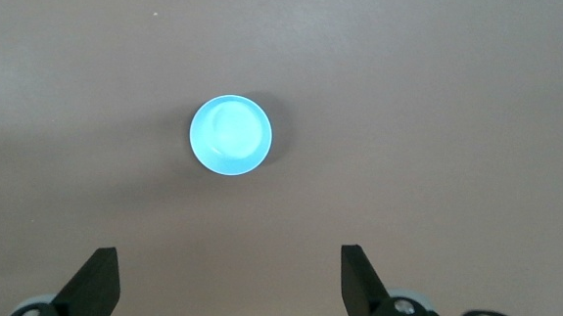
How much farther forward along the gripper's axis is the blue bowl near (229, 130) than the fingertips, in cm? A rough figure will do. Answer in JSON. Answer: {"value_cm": 43}
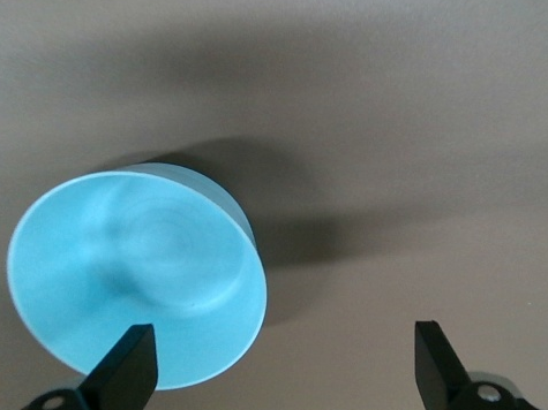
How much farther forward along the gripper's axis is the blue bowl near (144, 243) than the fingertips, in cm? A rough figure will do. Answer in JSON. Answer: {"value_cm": 9}
